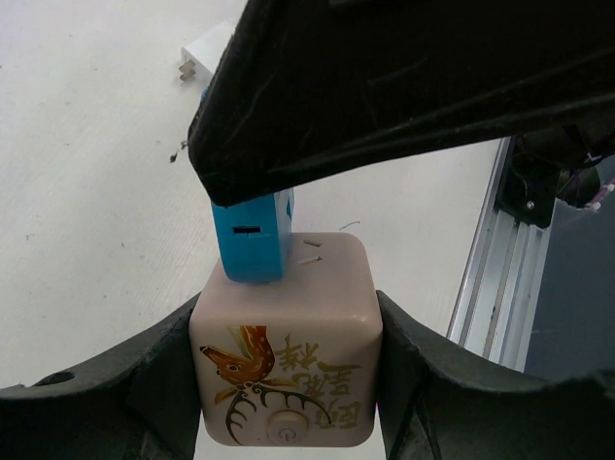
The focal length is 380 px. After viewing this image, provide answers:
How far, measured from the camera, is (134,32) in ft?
1.249

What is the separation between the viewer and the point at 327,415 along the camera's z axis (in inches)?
4.58

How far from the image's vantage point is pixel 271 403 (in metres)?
0.115

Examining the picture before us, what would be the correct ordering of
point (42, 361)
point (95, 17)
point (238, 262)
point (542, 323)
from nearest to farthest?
point (238, 262) → point (42, 361) → point (95, 17) → point (542, 323)

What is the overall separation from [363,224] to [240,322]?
0.292 metres

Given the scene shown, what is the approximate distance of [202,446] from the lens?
0.966ft

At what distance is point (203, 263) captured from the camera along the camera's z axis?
1.096ft

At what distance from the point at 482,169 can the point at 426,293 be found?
17.5 centimetres

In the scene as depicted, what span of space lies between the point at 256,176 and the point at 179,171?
0.308 metres

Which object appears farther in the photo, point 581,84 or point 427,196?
point 427,196

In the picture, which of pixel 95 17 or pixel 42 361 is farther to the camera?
pixel 95 17

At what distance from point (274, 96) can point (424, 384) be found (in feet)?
0.191

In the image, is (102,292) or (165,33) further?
(165,33)

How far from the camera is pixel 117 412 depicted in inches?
2.57

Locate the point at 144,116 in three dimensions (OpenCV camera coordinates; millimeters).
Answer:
(-154, -107, 358)

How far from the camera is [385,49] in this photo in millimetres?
56

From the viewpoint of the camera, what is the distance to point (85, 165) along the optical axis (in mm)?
332

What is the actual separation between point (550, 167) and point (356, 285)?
1.426 feet

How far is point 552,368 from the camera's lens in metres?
0.389

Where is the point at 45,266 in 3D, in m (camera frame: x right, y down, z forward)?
(-0.209, 0.029, 0.303)

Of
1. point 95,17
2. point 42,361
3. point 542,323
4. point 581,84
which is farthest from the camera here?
point 542,323

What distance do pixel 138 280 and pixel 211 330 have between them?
0.241 metres

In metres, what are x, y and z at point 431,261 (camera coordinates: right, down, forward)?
(0.130, 0.033, 0.392)
